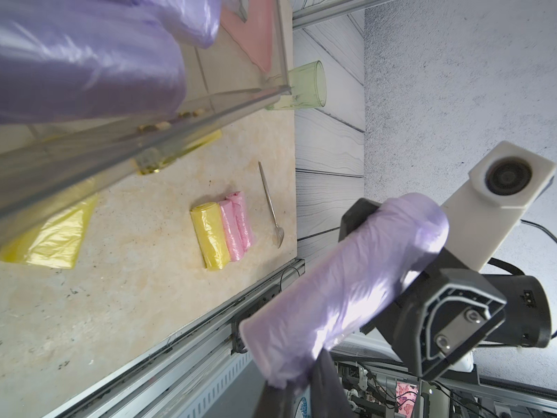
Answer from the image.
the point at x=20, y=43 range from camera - 6.5 centimetres
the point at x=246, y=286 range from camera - 51.1 centimetres
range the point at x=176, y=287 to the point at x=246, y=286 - 19.2 centimetres
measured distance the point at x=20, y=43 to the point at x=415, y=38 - 83.4 centimetres
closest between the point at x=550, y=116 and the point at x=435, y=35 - the point at x=550, y=116
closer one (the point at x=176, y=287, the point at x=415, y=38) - the point at x=176, y=287
